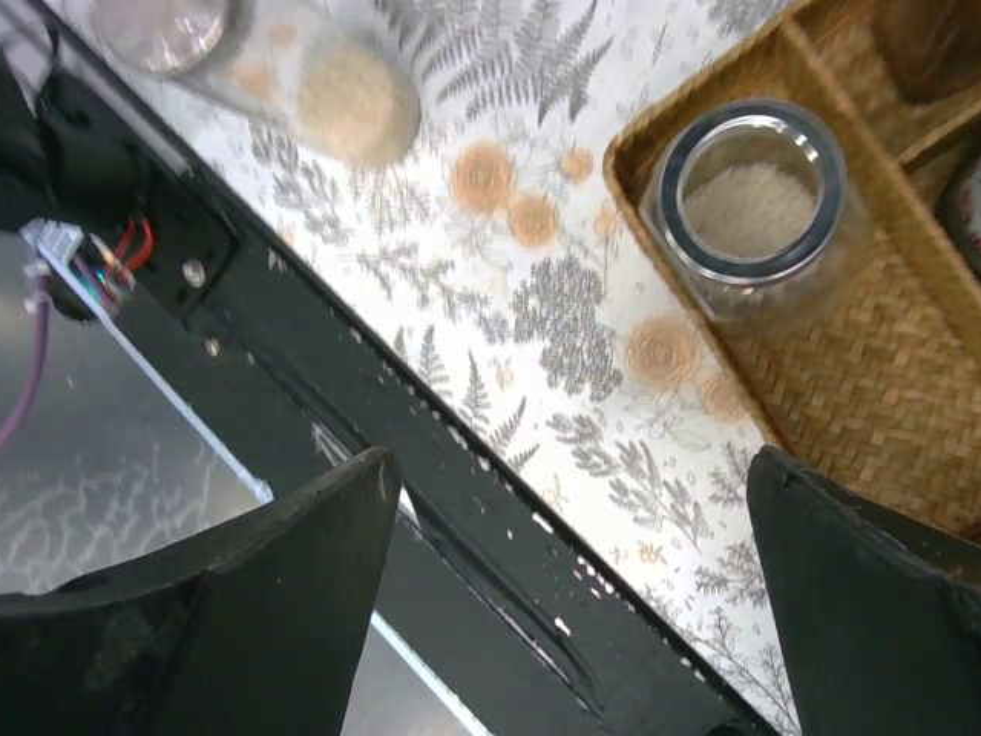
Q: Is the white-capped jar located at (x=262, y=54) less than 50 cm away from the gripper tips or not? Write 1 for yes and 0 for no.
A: 1
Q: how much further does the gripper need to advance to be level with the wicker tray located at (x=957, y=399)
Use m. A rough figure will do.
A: In the pointing direction, the distance still to close between the jaws and the wicker tray located at (x=957, y=399) is 0.12 m.
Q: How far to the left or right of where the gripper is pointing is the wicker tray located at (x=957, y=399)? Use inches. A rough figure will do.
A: The left/right gap between the gripper fingers and the wicker tray located at (x=957, y=399) measures 7 in to the right.
